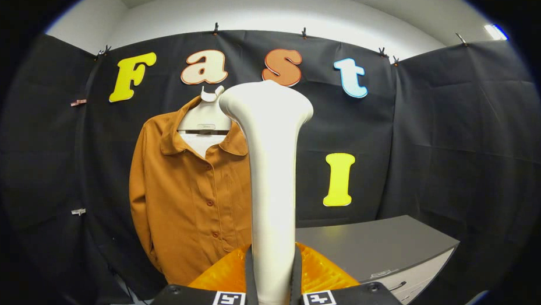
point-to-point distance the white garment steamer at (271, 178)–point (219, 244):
0.405 metres
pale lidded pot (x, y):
No pale lidded pot visible
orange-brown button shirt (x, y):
(186, 202)
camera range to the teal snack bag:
No teal snack bag visible
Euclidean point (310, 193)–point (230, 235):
0.561 metres
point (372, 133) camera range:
0.935 metres
